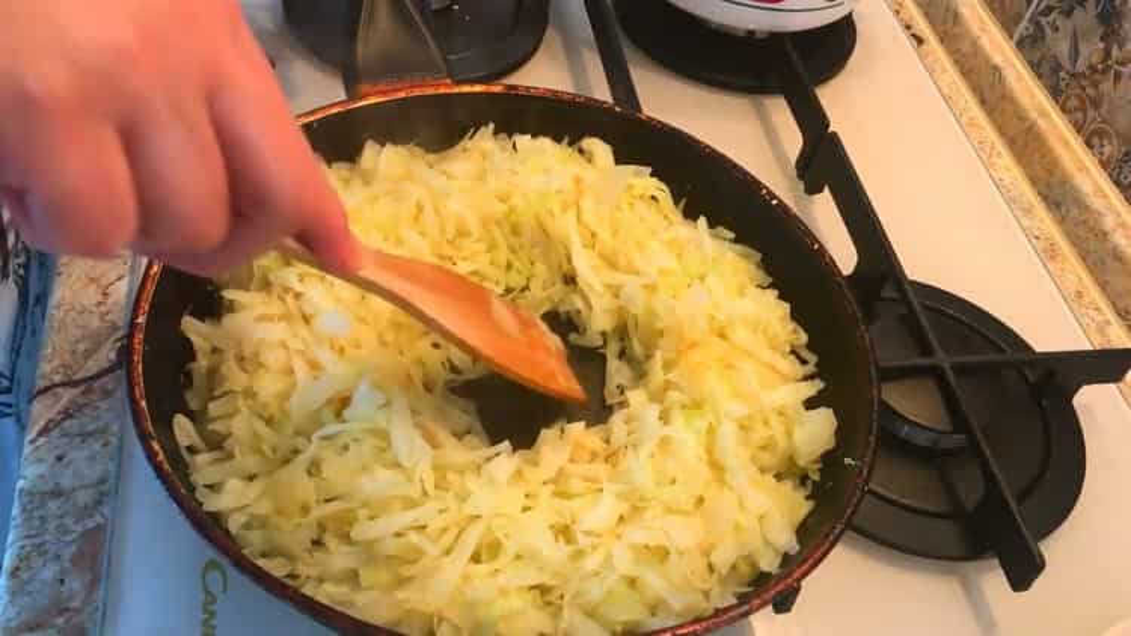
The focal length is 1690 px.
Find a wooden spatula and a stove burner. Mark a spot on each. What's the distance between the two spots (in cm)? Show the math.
Wooden spatula: pixel (466, 317), depth ≈ 59.2 cm
Stove burner: pixel (943, 455), depth ≈ 62.4 cm
Gap in the image plane ≈ 18.2 cm
Depth gap = 62.4 − 59.2 = 3.2 cm
Straight-line distance = √(gap in the image plane² + depth gap²) = √(18.2² + 3.2²) = 18.5 cm
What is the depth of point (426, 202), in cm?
65.6
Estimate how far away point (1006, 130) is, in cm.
79.9
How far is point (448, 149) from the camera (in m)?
0.683
